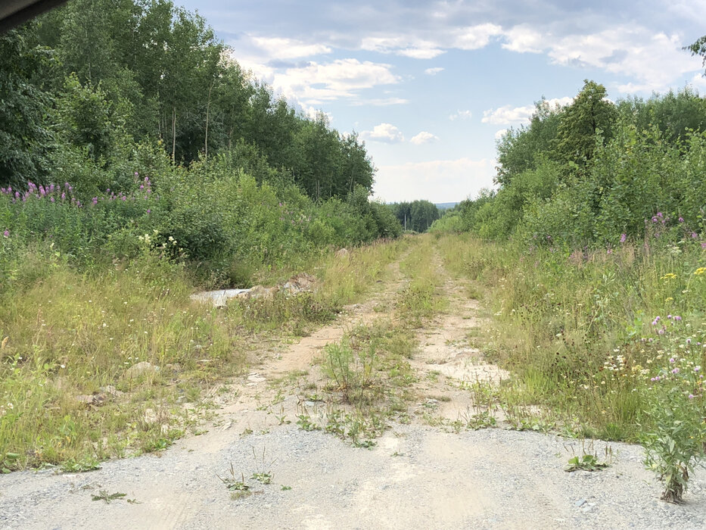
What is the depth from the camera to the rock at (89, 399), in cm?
460.2
